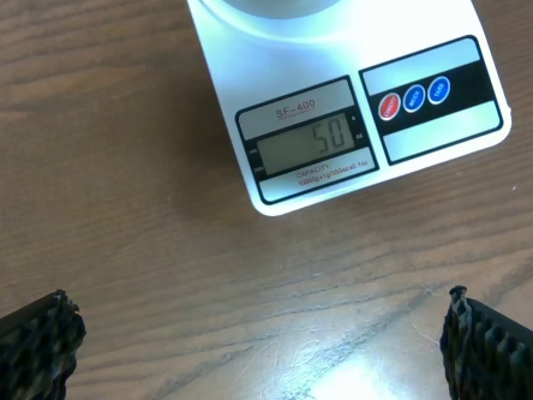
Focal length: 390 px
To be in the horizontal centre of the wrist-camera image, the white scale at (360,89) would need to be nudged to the left.
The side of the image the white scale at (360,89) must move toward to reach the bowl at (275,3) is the left.
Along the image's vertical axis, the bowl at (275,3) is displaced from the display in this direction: up.
